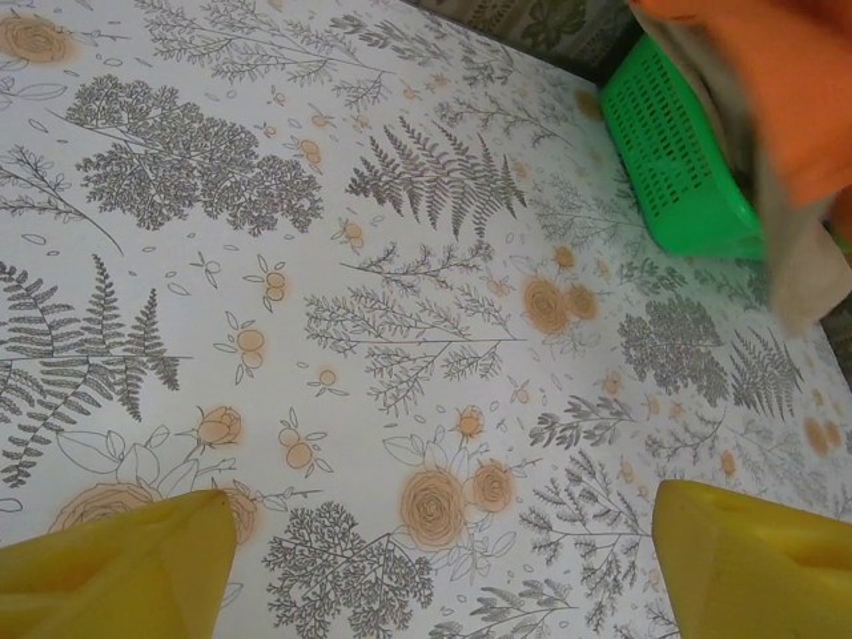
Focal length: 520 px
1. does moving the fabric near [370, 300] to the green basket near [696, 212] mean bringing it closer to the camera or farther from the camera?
Farther.
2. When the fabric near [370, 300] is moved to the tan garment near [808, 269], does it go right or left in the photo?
Right.
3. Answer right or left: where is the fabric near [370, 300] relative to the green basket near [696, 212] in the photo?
Left.
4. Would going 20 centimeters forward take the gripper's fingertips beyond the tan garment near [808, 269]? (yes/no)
No.
